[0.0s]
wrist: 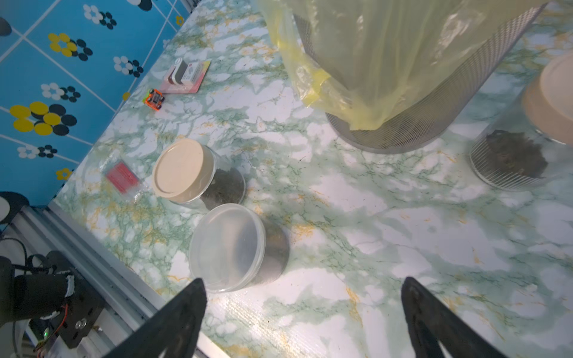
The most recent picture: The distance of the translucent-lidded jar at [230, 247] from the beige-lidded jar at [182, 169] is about 120 mm.
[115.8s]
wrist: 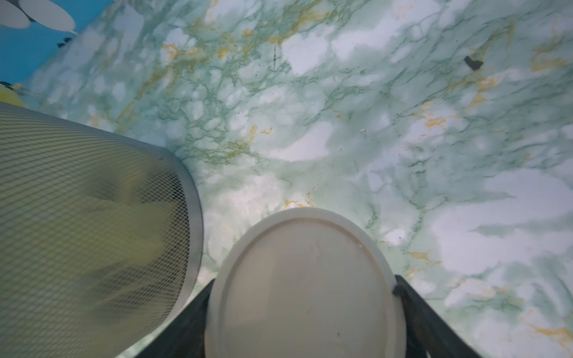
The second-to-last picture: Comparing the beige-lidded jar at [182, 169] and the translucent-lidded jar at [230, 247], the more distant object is the beige-lidded jar.
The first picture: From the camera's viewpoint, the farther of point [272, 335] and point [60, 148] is point [60, 148].
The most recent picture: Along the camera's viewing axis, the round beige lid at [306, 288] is 81 mm out.
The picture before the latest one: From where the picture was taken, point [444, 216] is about 266 mm away.
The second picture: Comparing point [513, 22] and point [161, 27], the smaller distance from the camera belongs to point [513, 22].
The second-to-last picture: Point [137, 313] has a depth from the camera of 313 mm.
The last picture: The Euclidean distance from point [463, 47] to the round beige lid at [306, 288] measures 197 mm.
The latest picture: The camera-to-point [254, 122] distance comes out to 210 mm.
